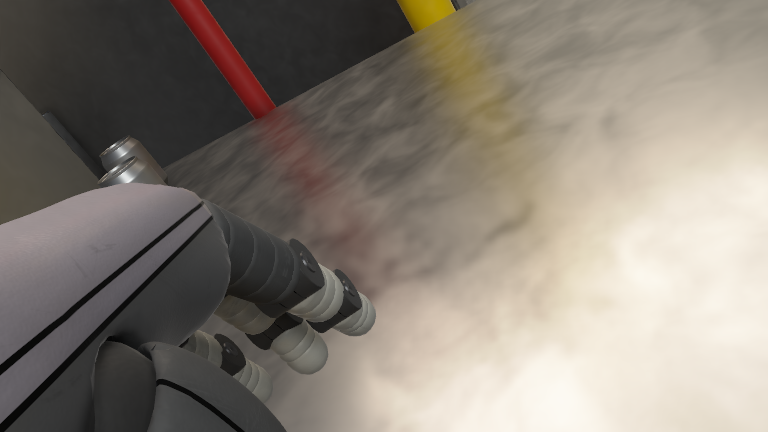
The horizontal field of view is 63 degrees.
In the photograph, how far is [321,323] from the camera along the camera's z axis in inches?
7.27

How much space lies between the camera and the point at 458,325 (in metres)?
0.34

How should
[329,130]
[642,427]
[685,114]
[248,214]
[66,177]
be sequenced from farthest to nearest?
[66,177]
[329,130]
[248,214]
[685,114]
[642,427]

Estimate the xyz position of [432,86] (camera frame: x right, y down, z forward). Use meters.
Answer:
(0.055, -0.147, 0.712)

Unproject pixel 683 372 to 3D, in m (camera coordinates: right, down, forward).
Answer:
(0.118, 0.062, 0.247)

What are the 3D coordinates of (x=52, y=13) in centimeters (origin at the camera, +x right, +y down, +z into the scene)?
(-99.6, -60.8, 187.8)

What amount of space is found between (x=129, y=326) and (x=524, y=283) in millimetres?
286

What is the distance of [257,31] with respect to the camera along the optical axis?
180.0cm

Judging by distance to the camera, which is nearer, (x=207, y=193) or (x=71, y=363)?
(x=71, y=363)

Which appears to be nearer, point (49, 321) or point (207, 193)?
point (49, 321)

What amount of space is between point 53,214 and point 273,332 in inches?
4.38

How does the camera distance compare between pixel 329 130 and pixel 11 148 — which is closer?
pixel 329 130

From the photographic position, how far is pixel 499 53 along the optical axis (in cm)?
67.8

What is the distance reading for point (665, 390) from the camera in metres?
0.24

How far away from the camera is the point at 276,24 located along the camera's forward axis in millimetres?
1778

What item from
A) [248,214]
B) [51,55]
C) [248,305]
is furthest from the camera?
[51,55]

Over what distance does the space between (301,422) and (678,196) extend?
0.24m

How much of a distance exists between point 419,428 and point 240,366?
0.439 ft

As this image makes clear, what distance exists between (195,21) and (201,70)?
92.9 cm

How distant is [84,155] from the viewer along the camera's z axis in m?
2.14

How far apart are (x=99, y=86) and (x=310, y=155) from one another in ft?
5.00

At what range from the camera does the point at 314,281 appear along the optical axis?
0.16m

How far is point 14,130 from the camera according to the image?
1.24 metres
